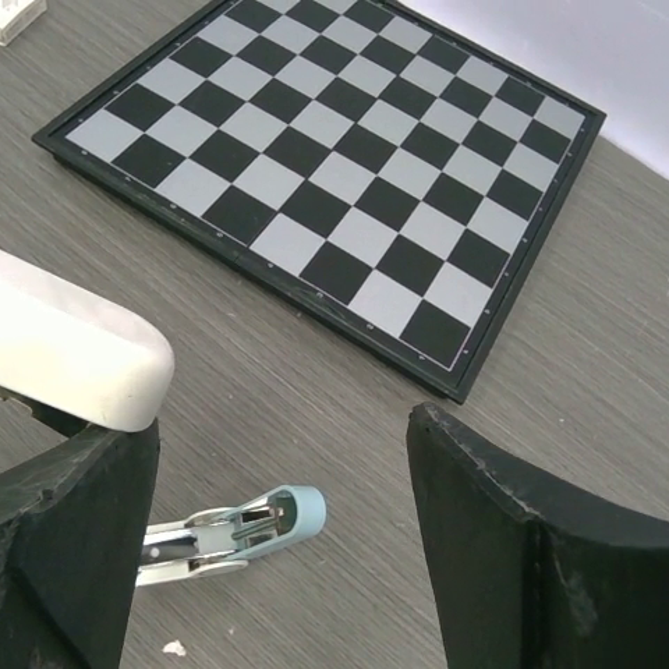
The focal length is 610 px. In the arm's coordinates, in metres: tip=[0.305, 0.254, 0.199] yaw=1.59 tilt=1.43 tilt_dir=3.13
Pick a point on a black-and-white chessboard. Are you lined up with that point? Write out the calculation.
Black-and-white chessboard: pixel (315, 133)
Spot straight below the gripper: (228, 556)
Gap right in the image ≈ 0.047 m
Gap up in the image ≈ 0.287 m
Image right, in the arm's axes = (cos(yaw), sin(yaw)) = (cos(1.59), sin(1.59)) = (-0.019, 1.000)
Image up, in the arm's axes = (-sin(yaw), cos(yaw)) = (-1.000, -0.019)
Move = gap right × image right + gap up × image up = 0.047 × (-0.019, 1.000) + 0.287 × (-1.000, -0.019) = (-0.288, 0.042) m
New position = tip + move = (0.305, 0.254) + (-0.288, 0.042) = (0.017, 0.296) m
Length of the move = √((-0.288)² + 0.042²) = 0.291 m
Lined up (within 0.02 m)? 0.291 ≥ 0.02, so no
